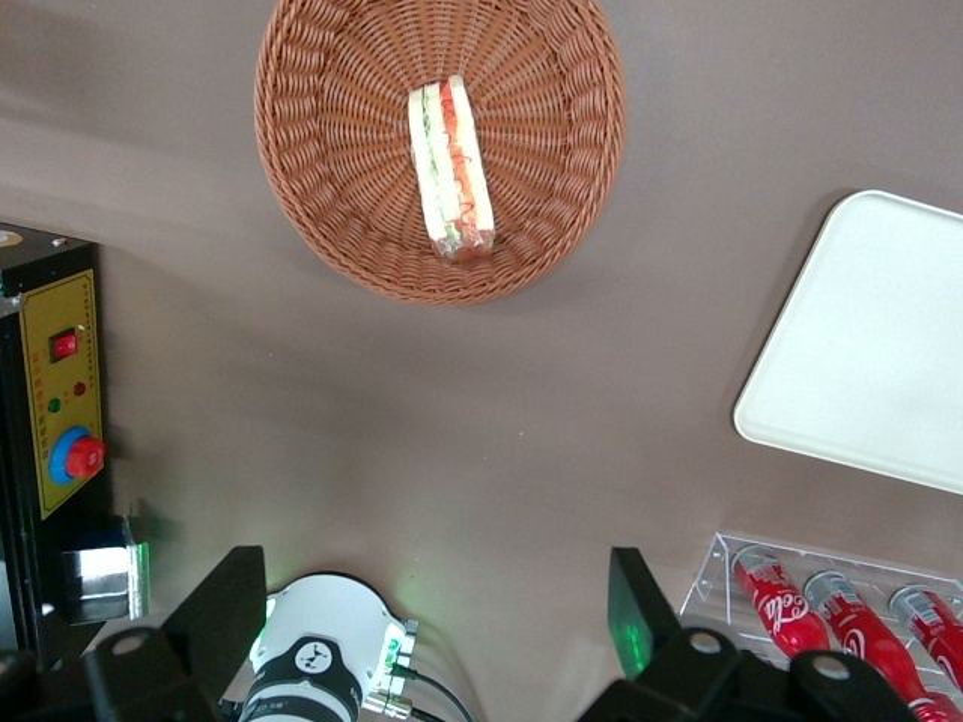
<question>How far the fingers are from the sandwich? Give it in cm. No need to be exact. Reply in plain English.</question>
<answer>34 cm.</answer>
